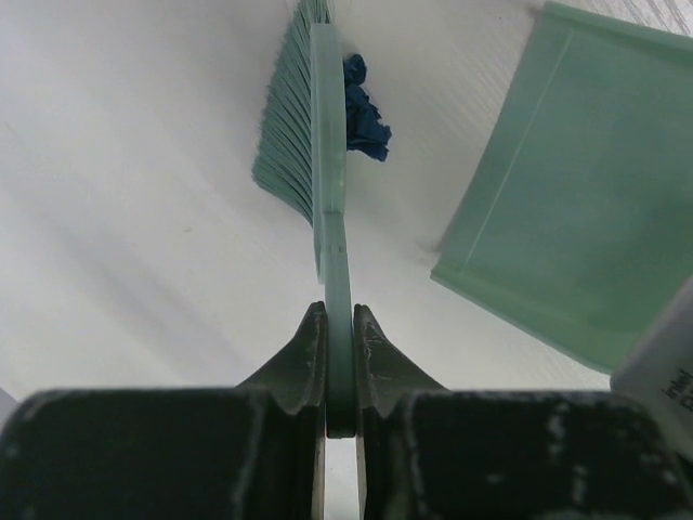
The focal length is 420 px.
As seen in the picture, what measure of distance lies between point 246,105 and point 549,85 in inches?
6.16

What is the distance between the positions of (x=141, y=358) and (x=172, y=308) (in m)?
0.075

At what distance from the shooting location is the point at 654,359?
0.240ft

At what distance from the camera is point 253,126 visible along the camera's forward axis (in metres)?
0.241

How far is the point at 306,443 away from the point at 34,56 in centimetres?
30.9

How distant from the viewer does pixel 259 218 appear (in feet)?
0.880

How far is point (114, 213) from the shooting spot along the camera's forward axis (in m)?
0.297

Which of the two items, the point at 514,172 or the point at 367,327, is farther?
the point at 514,172

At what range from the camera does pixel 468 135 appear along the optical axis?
0.702ft

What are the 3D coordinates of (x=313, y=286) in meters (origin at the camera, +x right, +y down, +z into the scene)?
(-0.024, 0.015, 0.282)

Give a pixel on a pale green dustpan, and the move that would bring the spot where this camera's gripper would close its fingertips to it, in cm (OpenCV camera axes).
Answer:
(574,184), offset (11.5, -5.7, 6.2)

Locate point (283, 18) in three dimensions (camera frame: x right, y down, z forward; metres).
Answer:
(-0.034, -0.123, 0.211)

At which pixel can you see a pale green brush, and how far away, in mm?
(328,141), 153 mm

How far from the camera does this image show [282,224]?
0.266 metres

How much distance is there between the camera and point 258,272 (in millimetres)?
288

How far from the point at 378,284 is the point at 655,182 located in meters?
0.154

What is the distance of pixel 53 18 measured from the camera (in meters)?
0.243

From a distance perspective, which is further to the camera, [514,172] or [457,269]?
[457,269]

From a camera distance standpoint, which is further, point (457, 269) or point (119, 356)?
point (119, 356)

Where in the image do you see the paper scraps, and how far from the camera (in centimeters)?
(364,117), 21.3 centimeters

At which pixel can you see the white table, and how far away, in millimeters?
[130, 217], 295 millimeters
